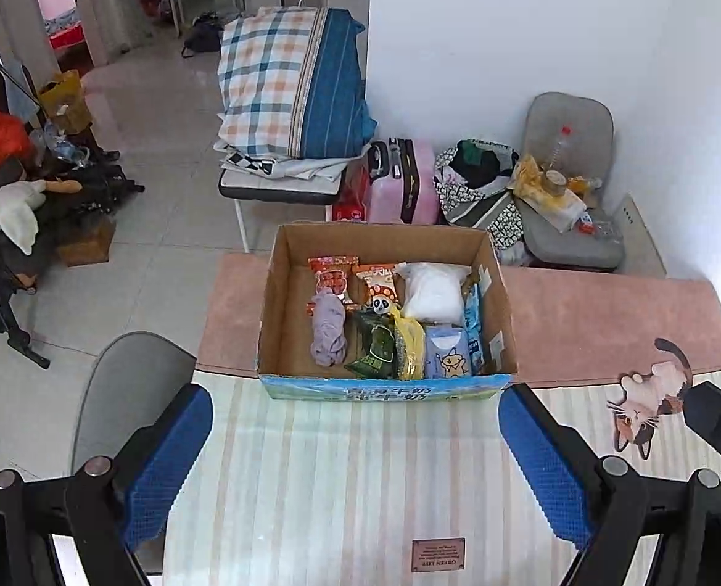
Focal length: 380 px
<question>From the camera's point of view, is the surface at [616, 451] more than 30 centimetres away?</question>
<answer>yes</answer>
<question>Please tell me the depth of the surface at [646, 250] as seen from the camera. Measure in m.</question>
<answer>Roughly 1.012 metres.</answer>
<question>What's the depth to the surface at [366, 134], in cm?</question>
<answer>Roughly 118.3 centimetres.</answer>
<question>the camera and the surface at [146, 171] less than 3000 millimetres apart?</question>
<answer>yes</answer>
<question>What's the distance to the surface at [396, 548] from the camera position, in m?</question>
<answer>It's 0.433 metres away.</answer>
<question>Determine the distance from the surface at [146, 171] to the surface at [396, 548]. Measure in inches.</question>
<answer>Approximately 89.3 inches.</answer>
